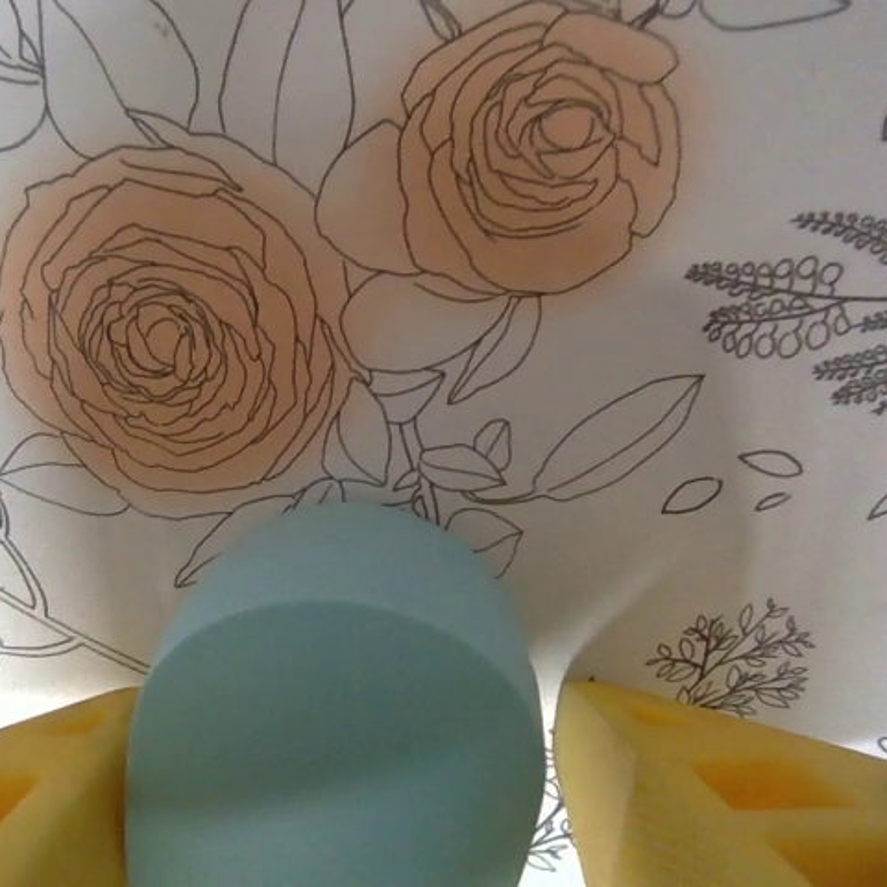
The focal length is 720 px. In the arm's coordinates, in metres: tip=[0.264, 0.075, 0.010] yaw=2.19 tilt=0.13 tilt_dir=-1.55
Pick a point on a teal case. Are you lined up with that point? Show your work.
Teal case: pixel (335, 666)
Going straight down, the gripper lands at: (365, 717)
Gap right in the picture: about -0.001 m
Gap up in the picture: about 0.021 m
Picture right, in the arm's axes = (cos(yaw), sin(yaw)) = (cos(2.19), sin(2.19)) = (-0.580, 0.814)
Picture up, in the arm's axes = (-sin(yaw), cos(yaw)) = (-0.814, -0.580)
Move = gap right * picture right + gap up * picture up = -0.001 * (-0.580, 0.814) + 0.021 * (-0.814, -0.580) = (-0.017, -0.013) m
Target = tip + move = (0.264, 0.075) + (-0.017, -0.013) = (0.247, 0.062) m
Length of the move = sqrt((-0.017)^2 + (-0.013)^2) = 0.021 m
Lined up (within 0.02 m)? 0.021 >= 0.02, so no
